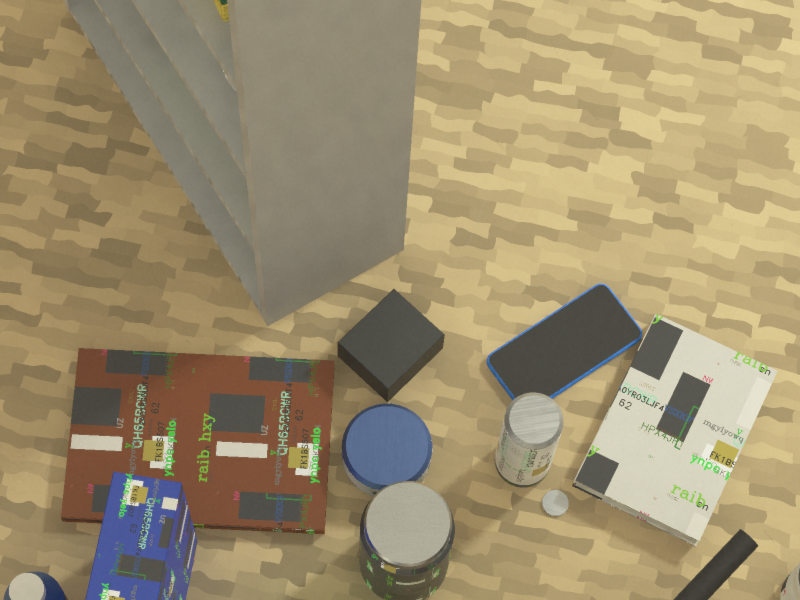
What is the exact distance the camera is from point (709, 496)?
1.920m

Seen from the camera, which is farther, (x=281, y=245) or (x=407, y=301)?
(x=407, y=301)

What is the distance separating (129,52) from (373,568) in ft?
1.729

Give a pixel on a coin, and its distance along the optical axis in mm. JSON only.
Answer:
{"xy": [555, 503], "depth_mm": 1933}

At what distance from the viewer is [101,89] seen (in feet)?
6.818

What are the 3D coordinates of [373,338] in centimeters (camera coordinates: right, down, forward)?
(-2.5, 3.7, 194.6)

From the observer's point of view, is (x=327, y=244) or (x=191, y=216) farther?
(x=191, y=216)

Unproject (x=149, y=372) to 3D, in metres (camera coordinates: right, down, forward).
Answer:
(-0.239, 0.069, 1.958)

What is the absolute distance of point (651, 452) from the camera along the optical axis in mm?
1934

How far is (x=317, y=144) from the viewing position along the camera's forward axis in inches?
66.16

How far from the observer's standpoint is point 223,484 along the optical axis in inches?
75.61

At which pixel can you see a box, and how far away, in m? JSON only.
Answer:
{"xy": [390, 345], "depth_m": 1.944}

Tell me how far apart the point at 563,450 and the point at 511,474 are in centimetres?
7.3

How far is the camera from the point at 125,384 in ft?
6.408

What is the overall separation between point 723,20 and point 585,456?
0.497m

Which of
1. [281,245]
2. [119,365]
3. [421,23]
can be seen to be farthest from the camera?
[421,23]

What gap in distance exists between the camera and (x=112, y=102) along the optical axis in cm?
207.3

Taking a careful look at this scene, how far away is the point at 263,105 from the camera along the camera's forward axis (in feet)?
5.115

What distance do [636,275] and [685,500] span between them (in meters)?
0.238
